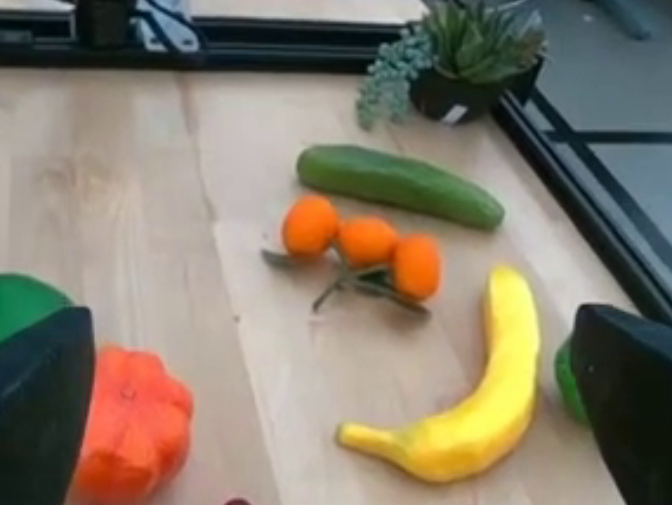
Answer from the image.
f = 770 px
1. distance from camera to point (154, 248)? Use a full sentence.
Along the camera's viewing axis, point (154, 248) is 51.5 centimeters out.
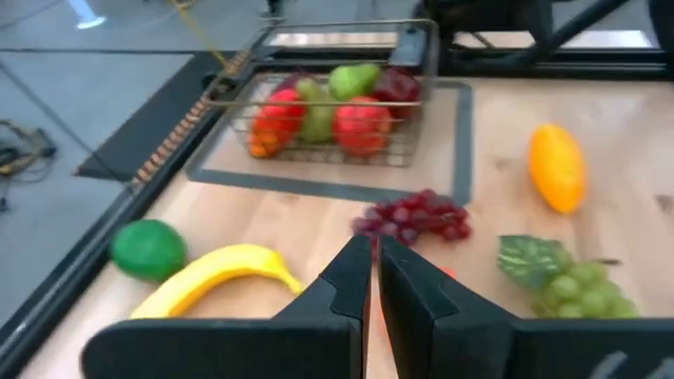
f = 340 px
2. distance from camera to point (101, 76)? Use a full sentence.
Along the camera's viewing axis, point (101, 76) is 283.7 centimeters out.
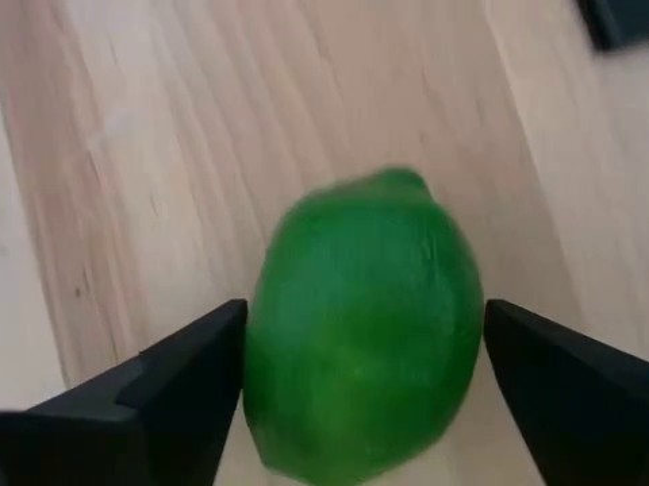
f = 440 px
3. distance from camera to point (511, 130)? Use a full sentence.
Along the camera's viewing axis, point (511, 130) is 12.3 centimeters out.
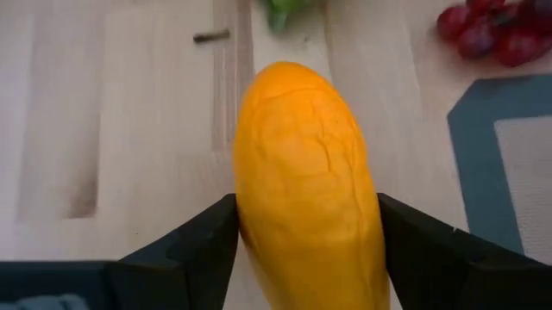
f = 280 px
4. distance from camera to point (70, 246)? Use a full sentence.
Along the camera's viewing axis, point (70, 246) is 15.2 centimeters out.
